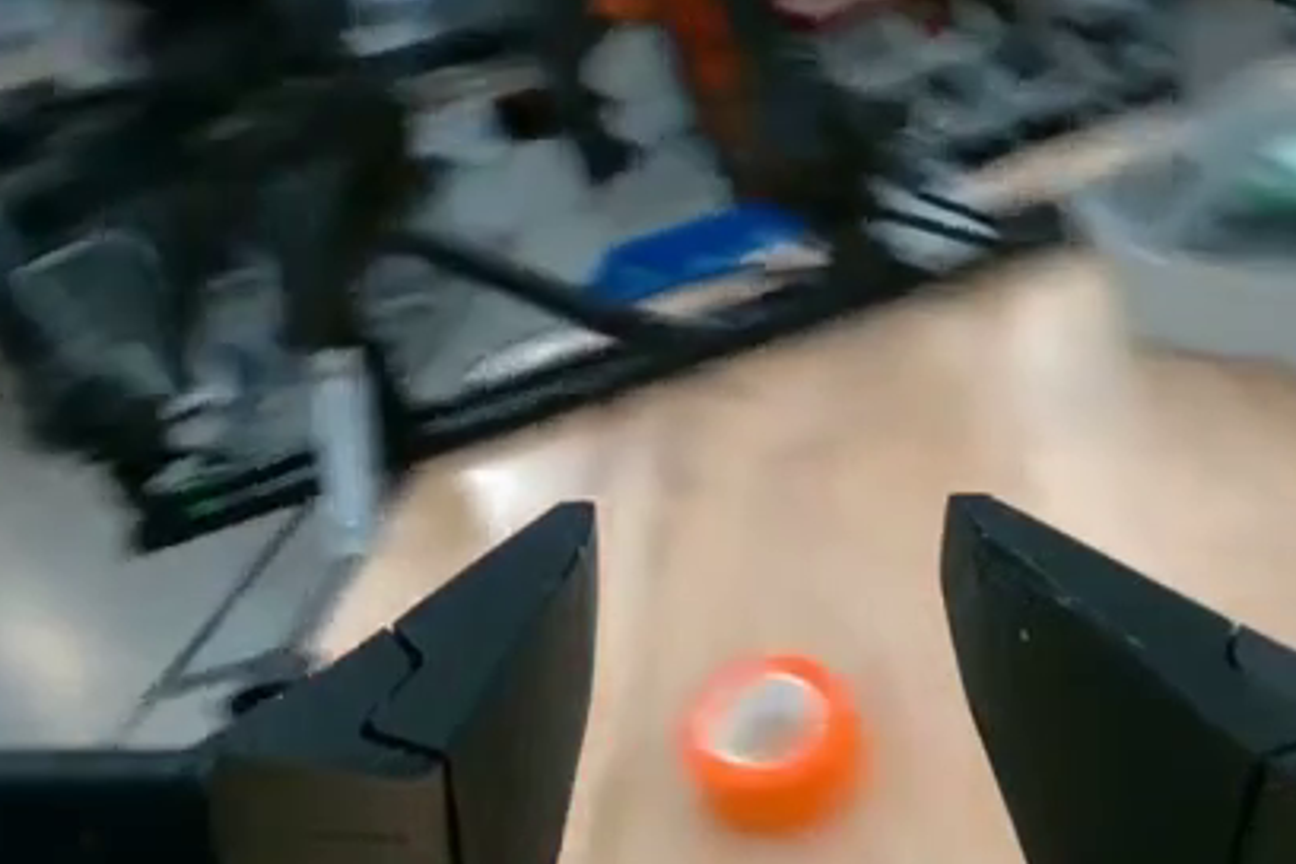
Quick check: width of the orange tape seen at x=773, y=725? 6.2 centimeters
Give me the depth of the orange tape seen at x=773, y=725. 38.3 centimeters
